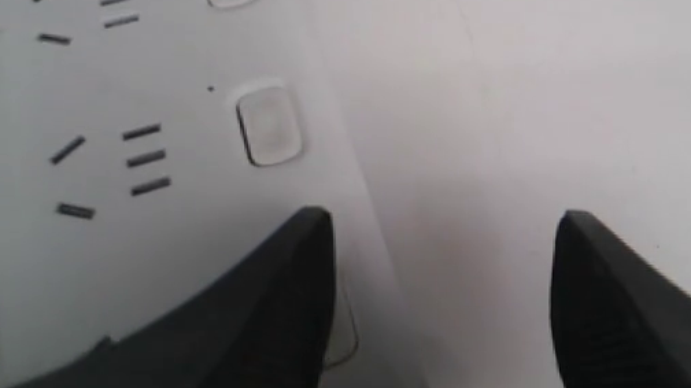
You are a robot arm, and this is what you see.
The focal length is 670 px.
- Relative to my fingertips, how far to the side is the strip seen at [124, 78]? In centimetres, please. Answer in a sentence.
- The lateral shift required before the jaws line up with the strip seen at [124, 78] is 6.8cm to the left.
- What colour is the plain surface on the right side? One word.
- White
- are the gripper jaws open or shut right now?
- Open, with a gap between them
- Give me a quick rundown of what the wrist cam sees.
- A pale panel on the left has rounded-rectangle shapes and groups of short dark bars, some parallel and some angled. To the right is a plain, pale area with no distinct objects on it. Two dark gripper fingers come in from the bottom, and the view is a bit blurry.
